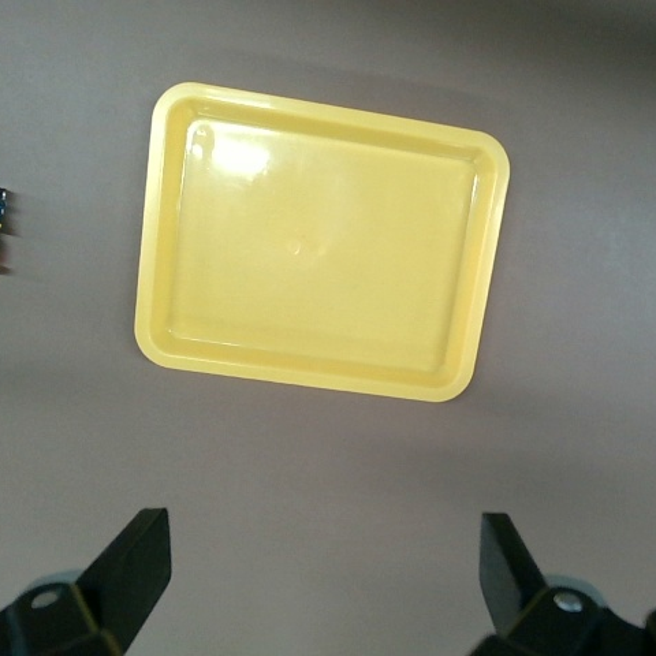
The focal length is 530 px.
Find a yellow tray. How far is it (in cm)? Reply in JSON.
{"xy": [320, 239], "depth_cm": 52.8}
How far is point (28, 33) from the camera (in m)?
0.483
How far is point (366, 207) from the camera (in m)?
0.526
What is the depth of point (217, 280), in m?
0.528
